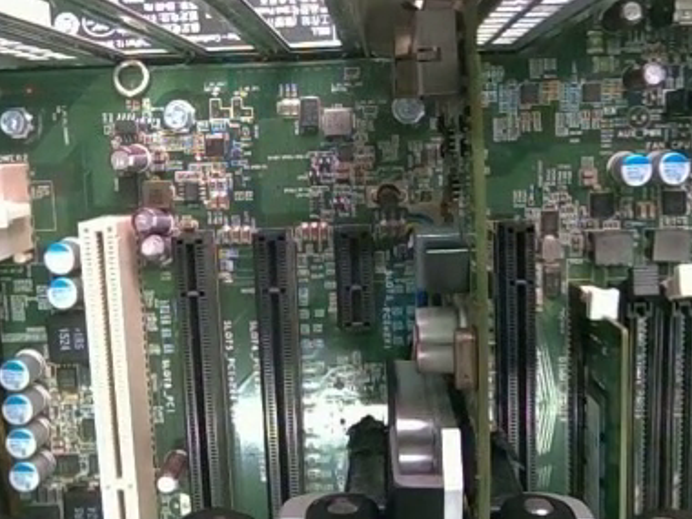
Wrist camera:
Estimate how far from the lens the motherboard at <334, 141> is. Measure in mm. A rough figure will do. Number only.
182

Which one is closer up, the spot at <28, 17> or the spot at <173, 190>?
spot at <28, 17>

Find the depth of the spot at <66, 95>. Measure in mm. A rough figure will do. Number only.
184

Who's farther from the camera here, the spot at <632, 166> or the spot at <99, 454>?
spot at <99, 454>

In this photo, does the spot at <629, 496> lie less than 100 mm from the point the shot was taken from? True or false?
False.

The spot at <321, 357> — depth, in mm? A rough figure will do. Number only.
191

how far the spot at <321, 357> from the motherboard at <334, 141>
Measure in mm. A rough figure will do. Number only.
57

